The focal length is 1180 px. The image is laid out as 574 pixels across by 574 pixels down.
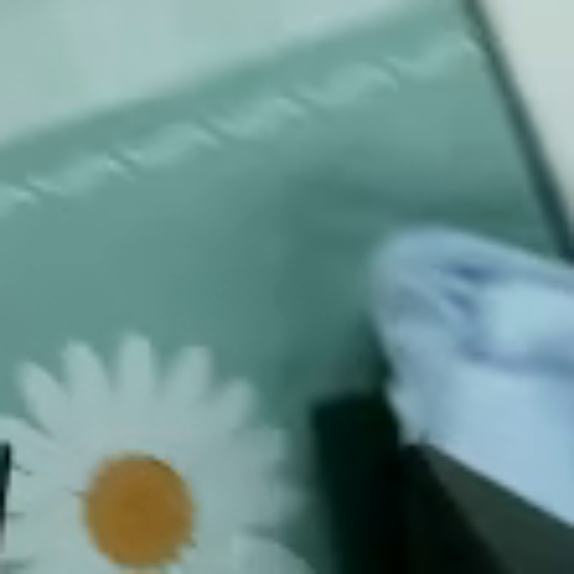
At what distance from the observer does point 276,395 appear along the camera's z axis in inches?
17.06

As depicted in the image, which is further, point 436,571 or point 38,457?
point 38,457

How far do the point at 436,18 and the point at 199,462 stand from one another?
18.8 cm

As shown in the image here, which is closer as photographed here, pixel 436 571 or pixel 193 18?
pixel 436 571

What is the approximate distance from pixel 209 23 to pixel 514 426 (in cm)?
18.2

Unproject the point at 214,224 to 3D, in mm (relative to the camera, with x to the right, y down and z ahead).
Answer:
(-27, -23, 435)

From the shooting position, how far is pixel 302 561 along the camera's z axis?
0.430m

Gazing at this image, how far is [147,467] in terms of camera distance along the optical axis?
427mm

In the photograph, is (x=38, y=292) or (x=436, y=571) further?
(x=38, y=292)

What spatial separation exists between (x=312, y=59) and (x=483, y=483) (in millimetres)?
287

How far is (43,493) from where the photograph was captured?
1.386ft

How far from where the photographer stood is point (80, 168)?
43.2cm

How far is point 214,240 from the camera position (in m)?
0.435

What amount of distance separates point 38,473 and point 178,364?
0.208ft

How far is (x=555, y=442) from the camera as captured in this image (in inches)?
15.77

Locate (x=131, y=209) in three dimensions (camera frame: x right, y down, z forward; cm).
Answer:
(-5.7, -2.9, 43.3)

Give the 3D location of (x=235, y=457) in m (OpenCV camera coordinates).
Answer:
(-0.019, 0.062, 0.430)

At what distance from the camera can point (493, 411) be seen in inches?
15.75

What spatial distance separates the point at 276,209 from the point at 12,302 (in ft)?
0.337

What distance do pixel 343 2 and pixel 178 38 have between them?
6.4 centimetres

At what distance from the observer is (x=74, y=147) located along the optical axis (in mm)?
432
